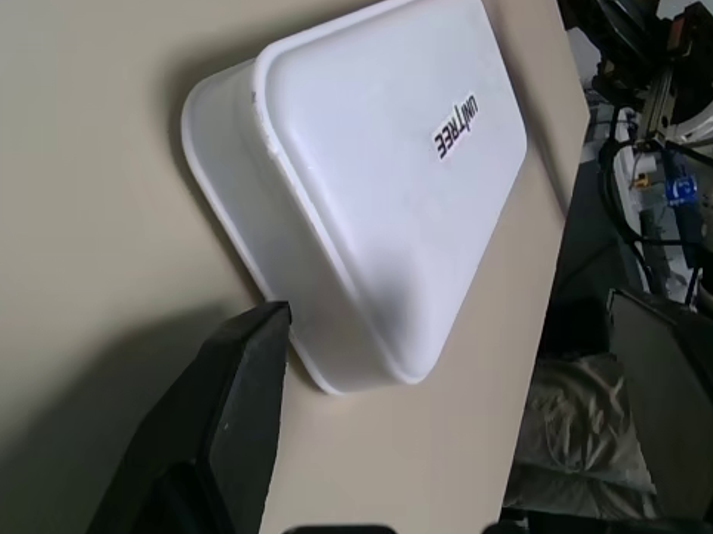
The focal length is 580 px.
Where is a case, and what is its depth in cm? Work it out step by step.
Location: (364, 188)
Opposite edges: (313, 27), (438, 356)
Apparent size = √((438 - 313)² + (356 - 27)²) = 352 px
True size ≈ 9.6 cm
Distance from the camera = focal length · true size / apparent size = 580 · 9.6 / 352 = 15.8 cm
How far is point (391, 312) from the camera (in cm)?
15.4
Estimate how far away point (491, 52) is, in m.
0.28
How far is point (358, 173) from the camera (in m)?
0.15
